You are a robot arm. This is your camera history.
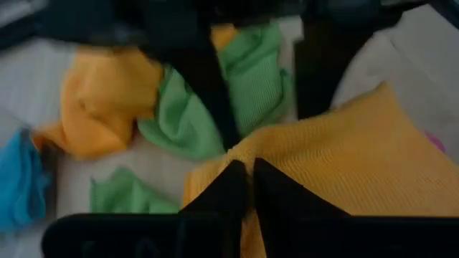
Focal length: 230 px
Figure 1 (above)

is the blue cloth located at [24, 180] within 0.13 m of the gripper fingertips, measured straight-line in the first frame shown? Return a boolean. False
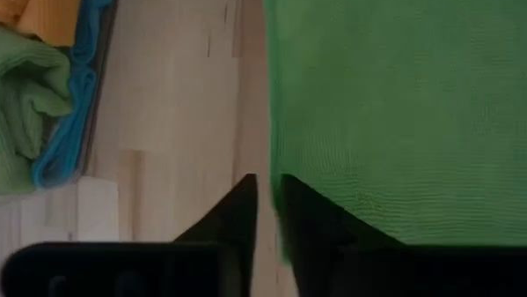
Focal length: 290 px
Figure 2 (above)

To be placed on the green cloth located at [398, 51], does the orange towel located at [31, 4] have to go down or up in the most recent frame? Down
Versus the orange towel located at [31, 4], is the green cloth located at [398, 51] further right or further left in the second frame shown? Right
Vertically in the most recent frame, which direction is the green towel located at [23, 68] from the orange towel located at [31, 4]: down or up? Down
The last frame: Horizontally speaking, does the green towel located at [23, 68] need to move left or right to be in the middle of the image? Right
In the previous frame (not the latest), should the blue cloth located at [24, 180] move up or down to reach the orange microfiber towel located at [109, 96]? Up
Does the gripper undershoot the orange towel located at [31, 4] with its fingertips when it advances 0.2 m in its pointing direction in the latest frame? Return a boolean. False
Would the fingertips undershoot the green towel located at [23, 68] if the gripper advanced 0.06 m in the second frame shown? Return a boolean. True
